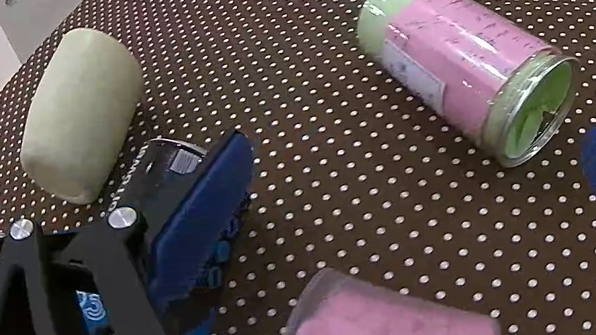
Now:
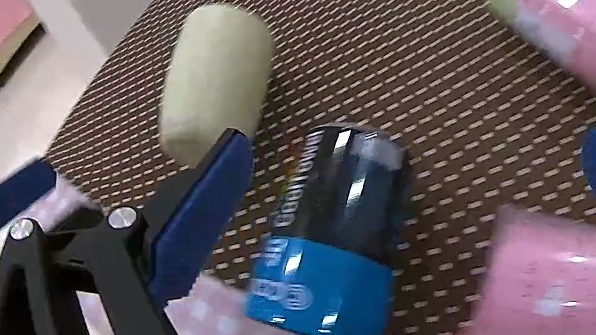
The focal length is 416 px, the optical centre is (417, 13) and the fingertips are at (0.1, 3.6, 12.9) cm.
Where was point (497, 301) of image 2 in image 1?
out of view
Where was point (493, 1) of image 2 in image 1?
[363, 36]
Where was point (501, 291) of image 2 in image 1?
out of view
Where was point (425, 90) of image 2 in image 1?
[286, 133]
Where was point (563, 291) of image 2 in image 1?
out of view
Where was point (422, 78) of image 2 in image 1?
[285, 120]
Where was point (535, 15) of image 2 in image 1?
[403, 53]
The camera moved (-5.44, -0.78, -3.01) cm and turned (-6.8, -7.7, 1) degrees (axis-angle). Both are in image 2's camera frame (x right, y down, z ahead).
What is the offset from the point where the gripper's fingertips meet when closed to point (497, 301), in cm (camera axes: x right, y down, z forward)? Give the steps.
Match in image 1: out of view, so can't triangulate
Depth ≈ 13.2 cm
Right of the camera ≈ 3.1 cm
Down from the camera ≈ 11.3 cm
From the fingertips = (right, down, depth) - fingertips = (3.1, 11.3, 13.2) - (0.1, 3.6, 12.9) = (3.0, 7.7, 0.3) cm
If I closed now, would that point be between the fingertips? no
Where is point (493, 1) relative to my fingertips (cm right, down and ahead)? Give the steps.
Match in image 1: (363, 36)
Lens distortion: small
Corrected for the turn = (363, 36) rotated by (6.8, 7.7, -1) degrees = (419, -13)
Parallax in x = 419 - 493 = -74 px
Pixels from centre = 419 - 417 = 2 px
Depth = (focal length * move right - pixels from centre * move ahead) / parallax = (416 * (-5.44) - 2 * (-3.01)) / (-74) = (-2263.04 - (-6.02)) / (-74) = -2257.02 / (-74) = 30.5 cm
Right of the camera = (x - centre x) * depth / focal length = (493 - 417) * 30.5 / 416 = 5.6 cm
Down from the camera = (y - centre y) * depth / focal length = (1 - 13) * 30.5 / 416 = -0.9 cm
From the fingertips = (right, down, depth) - fingertips = (5.6, -0.9, 30.5) - (0.1, 3.6, 12.9) = (5.5, -4.5, 17.6) cm
If I closed now, would that point be between the fingertips? no
